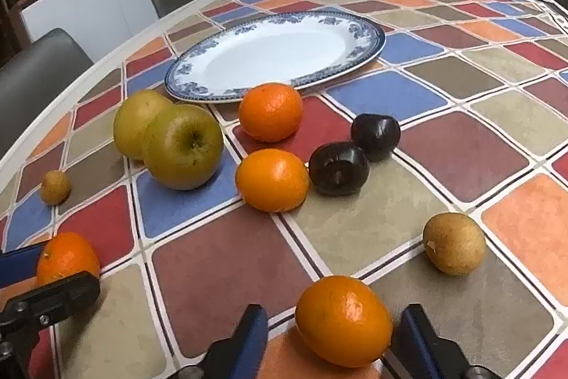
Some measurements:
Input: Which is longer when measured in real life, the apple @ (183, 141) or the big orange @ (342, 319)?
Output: the apple
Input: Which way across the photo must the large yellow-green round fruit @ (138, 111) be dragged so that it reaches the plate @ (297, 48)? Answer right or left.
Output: right
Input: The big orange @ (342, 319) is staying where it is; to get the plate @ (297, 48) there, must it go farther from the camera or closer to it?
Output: closer
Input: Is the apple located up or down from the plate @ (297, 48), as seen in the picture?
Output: down
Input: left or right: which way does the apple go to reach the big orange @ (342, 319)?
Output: right
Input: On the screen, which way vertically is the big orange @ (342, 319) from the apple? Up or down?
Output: down
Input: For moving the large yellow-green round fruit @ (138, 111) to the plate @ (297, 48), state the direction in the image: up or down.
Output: up
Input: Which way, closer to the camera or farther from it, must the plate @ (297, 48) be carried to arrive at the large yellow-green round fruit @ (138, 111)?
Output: closer
